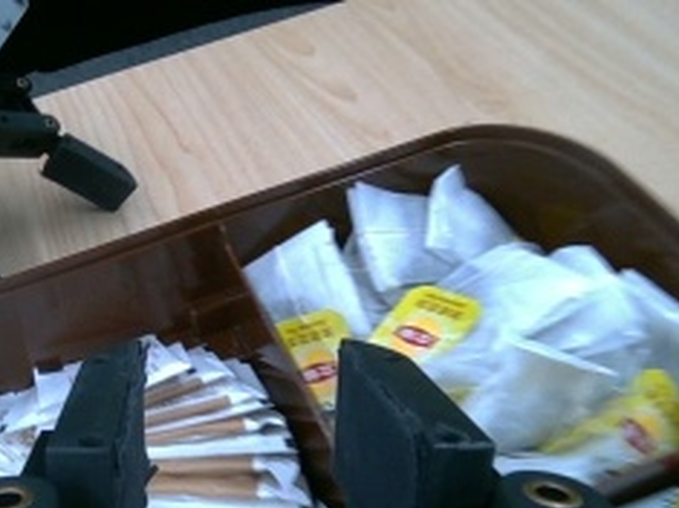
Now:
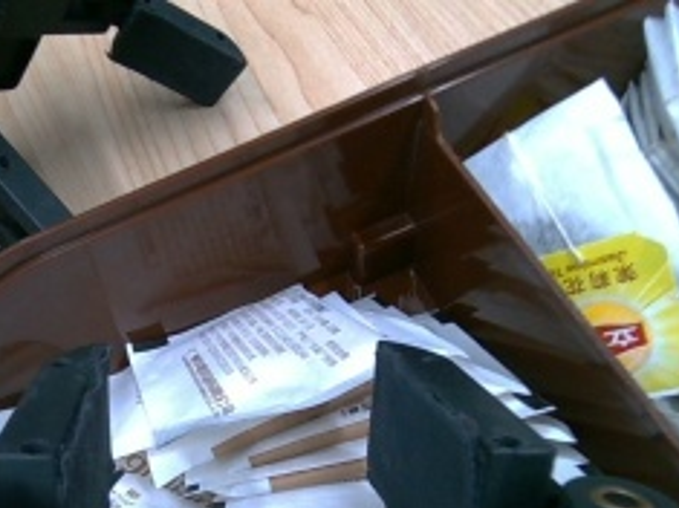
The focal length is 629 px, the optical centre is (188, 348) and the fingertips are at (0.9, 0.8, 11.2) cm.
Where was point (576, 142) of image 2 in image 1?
[307, 255]
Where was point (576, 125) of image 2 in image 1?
[307, 245]
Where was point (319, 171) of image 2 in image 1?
[174, 261]
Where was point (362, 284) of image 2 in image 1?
[199, 337]
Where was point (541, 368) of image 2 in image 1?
[287, 390]
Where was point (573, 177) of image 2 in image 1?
[305, 275]
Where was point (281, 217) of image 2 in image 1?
[145, 290]
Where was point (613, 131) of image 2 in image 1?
[326, 250]
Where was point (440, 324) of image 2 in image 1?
[239, 364]
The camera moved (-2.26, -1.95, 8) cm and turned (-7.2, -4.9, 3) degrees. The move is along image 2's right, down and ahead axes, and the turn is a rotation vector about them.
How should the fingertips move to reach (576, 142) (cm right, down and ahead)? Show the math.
In image 1: (307, 255)
Lens distortion: small
Corrected for the turn = (307, 255) rotated by (7.2, 4.9, -3) degrees = (361, 162)
Disparity in x = 361 − 576 = -215 px
Pixels from centre = 361 − 188 = 173 px
Depth = (focal length × move right − pixels from centre × move ahead) ÷ disparity = (629 × (-2.26) − 173 × 8) ÷ (-215) = (-1421.54 − 1384) ÷ (-215) = -2805.54 ÷ (-215) = 13.0 cm
Right of the camera = (x − centre x) × depth ÷ focal length = (576 − 188) × 13.0 ÷ 629 = 8.0 cm
Down from the camera = (y − centre y) × depth ÷ focal length = (142 − 348) × 13.0 ÷ 629 = -4.3 cm
Offset = (right, down, depth) − fingertips = (8.0, -4.3, 13.0) − (0.9, 0.8, 11.2) = (7.1, -5.1, 1.8) cm
Would the fingertips close on that exact spot? no
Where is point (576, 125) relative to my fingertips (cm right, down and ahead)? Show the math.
In image 1: (307, 245)
Lens distortion: small
Corrected for the turn = (307, 245) rotated by (7.2, 4.9, -3) degrees = (360, 151)
Disparity in x = 360 − 576 = -216 px
Pixels from centre = 360 − 188 = 172 px
Depth = (focal length × move right − pixels from centre × move ahead) ÷ disparity = (629 × (-2.26) − 172 × 8) ÷ (-216) = (-1421.54 − 1376) ÷ (-216) = -2797.54 ÷ (-216) = 13.0 cm
Right of the camera = (x − centre x) × depth ÷ focal length = (576 − 188) × 13.0 ÷ 629 = 8.0 cm
Down from the camera = (y − centre y) × depth ÷ focal length = (125 − 348) × 13.0 ÷ 629 = -4.6 cm
Offset = (right, down, depth) − fingertips = (8.0, -4.6, 13.0) − (0.9, 0.8, 11.2) = (7.1, -5.4, 1.8) cm
Would the fingertips close on that exact spot? no
